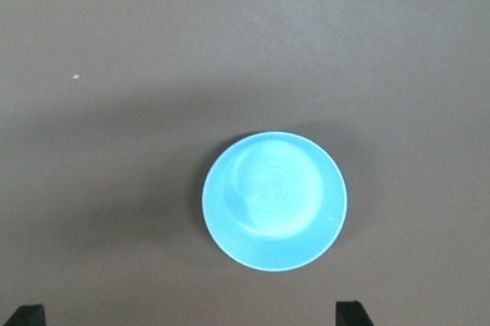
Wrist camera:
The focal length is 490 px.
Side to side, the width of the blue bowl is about 12 centimeters.
